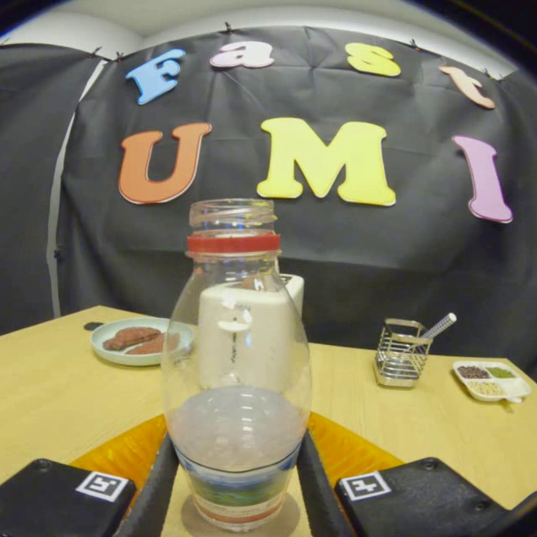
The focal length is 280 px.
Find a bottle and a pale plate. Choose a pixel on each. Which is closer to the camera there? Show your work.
Bottle: at (238, 359), depth ≈ 9.2 cm
Pale plate: at (106, 331), depth ≈ 54.0 cm
Comparison: 9.2 < 54.0
Closer: bottle
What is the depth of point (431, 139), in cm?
45.8
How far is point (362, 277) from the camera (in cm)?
58.4
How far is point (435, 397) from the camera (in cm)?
30.5
